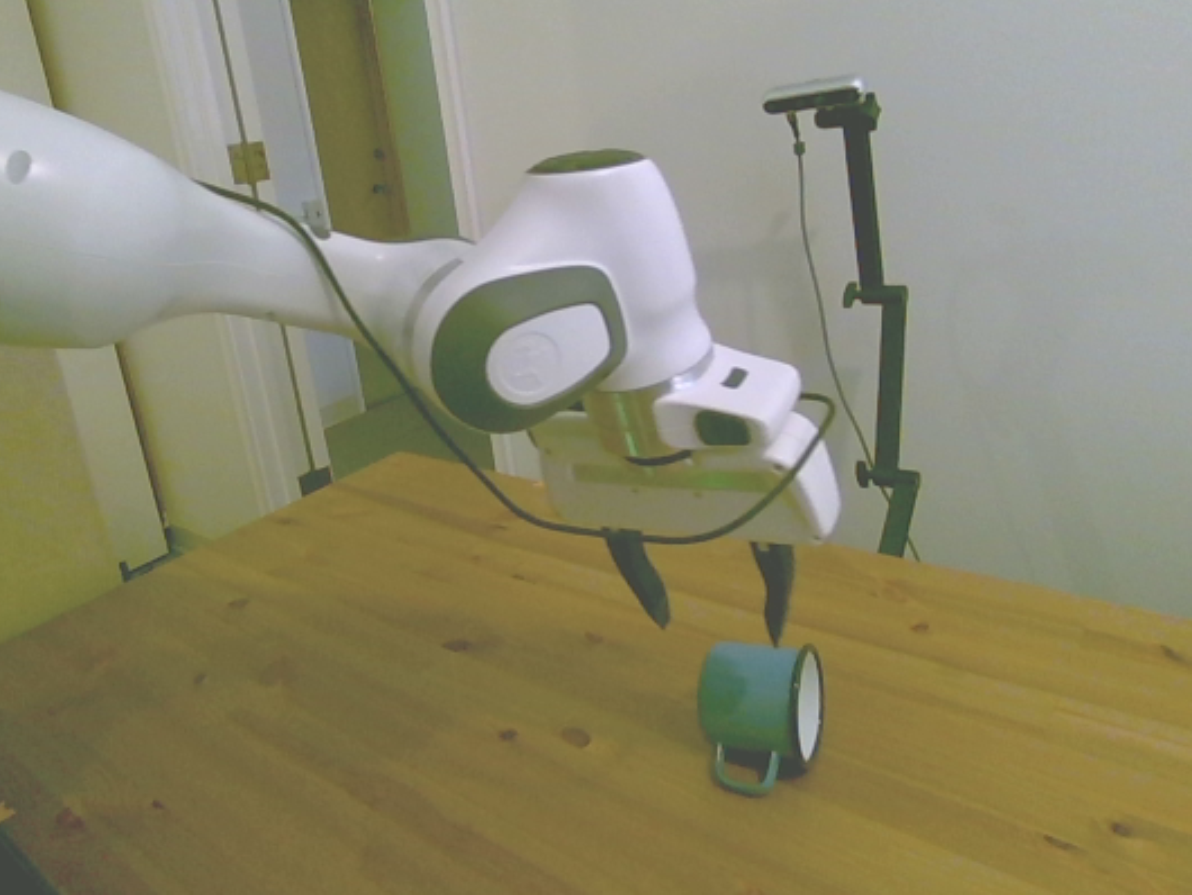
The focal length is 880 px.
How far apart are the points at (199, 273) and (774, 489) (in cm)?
34.6
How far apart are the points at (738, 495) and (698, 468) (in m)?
0.029
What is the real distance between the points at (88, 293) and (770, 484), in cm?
37.8
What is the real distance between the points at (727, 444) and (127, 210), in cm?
33.5
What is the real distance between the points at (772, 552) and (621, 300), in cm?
20.1
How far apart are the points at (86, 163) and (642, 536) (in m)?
0.425
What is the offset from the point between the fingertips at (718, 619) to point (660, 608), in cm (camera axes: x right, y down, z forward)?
-4.0, -0.4, 1.4
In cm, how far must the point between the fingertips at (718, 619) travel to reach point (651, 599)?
4.9
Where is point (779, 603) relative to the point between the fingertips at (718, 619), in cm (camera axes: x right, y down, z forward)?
3.0, -2.4, -4.6
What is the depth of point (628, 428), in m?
0.527
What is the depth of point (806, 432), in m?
0.520
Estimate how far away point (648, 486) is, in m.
0.577
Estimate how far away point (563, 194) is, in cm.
47.2
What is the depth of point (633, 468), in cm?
58.0
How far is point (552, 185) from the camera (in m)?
0.475
